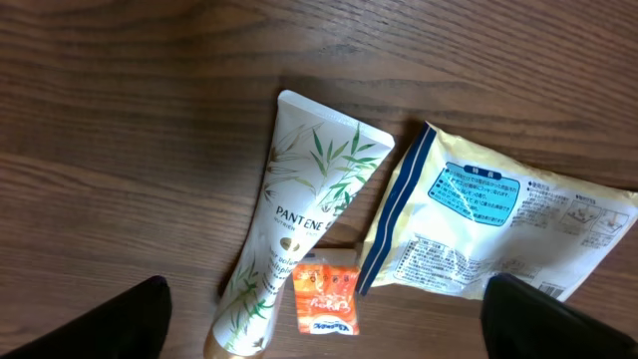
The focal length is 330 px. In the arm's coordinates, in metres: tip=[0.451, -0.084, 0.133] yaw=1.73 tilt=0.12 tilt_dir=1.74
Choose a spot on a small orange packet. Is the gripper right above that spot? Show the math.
Small orange packet: at (326, 270)
Where the gripper would land: (296, 155)
Error right in the picture: about 0.020 m
Error up in the picture: about -0.094 m
Picture right, in the arm's axes = (cos(yaw), sin(yaw)) = (cos(1.73), sin(1.73)) = (-0.159, 0.987)
Picture up, in the arm's axes = (-sin(yaw), cos(yaw)) = (-0.987, -0.159)
Move = error right * picture right + error up * picture up = 0.020 * (-0.159, 0.987) + (-0.094) * (-0.987, -0.159) = (0.090, 0.035) m
New position = tip + move = (0.451, -0.084) + (0.090, 0.035) = (0.541, -0.049) m
Length of the move = sqrt(0.090^2 + 0.035^2) = 0.097 m
Lined up (within 0.02 m)? 0.097 >= 0.02, so no
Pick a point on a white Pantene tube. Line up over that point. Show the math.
White Pantene tube: at (329, 150)
Where the gripper would land: (296, 155)
Error right in the picture: about 0.020 m
Error up in the picture: about 0.002 m
Picture right, in the arm's axes = (cos(yaw), sin(yaw)) = (cos(1.73), sin(1.73)) = (-0.159, 0.987)
Picture up, in the arm's axes = (-sin(yaw), cos(yaw)) = (-0.987, -0.159)
Move = error right * picture right + error up * picture up = 0.020 * (-0.159, 0.987) + 0.002 * (-0.987, -0.159) = (-0.005, 0.019) m
New position = tip + move = (0.451, -0.084) + (-0.005, 0.019) = (0.446, -0.065) m
Length of the move = sqrt((-0.005)^2 + 0.019^2) = 0.01965 m
Lined up before moving (within 0.02 m)? 0.01965 < 0.02, so yes
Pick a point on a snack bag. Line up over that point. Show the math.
Snack bag: at (481, 215)
Where the gripper would land: (296, 155)
Error right in the picture: about 0.125 m
Error up in the picture: about -0.046 m
Picture right, in the arm's axes = (cos(yaw), sin(yaw)) = (cos(1.73), sin(1.73)) = (-0.159, 0.987)
Picture up, in the arm's axes = (-sin(yaw), cos(yaw)) = (-0.987, -0.159)
Move = error right * picture right + error up * picture up = 0.125 * (-0.159, 0.987) + (-0.046) * (-0.987, -0.159) = (0.026, 0.131) m
New position = tip + move = (0.451, -0.084) + (0.026, 0.131) = (0.477, 0.047) m
Length of the move = sqrt(0.026^2 + 0.131^2) = 0.134 m
Lined up before moving (within 0.02 m)? 0.134 >= 0.02, so no
